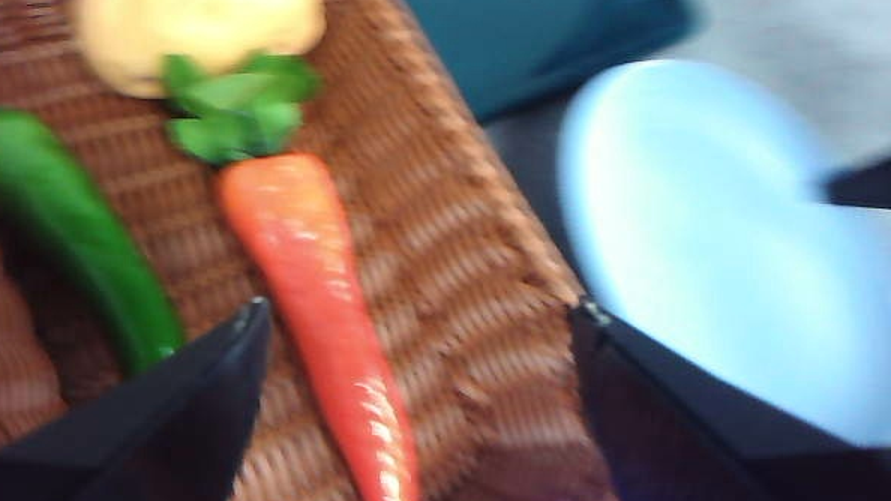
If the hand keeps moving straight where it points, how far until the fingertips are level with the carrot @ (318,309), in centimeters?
I'd say 9.1 centimeters.
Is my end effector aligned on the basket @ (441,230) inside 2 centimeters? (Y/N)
N.
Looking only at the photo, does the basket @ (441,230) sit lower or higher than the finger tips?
The basket @ (441,230) is higher in the photo.
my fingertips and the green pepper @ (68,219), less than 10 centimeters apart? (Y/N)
N.
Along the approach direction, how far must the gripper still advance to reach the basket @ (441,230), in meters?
Approx. 0.134 meters.
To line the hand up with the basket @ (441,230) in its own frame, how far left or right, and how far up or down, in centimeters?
The gripper should go 0.8 centimeters to the right and 4.1 centimeters down.
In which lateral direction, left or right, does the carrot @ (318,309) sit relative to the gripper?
Easy: left.
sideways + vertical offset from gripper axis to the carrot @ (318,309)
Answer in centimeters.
To line the gripper up with the carrot @ (318,309) in its own frame, it should move 3.6 centimeters to the left and 5.2 centimeters down.
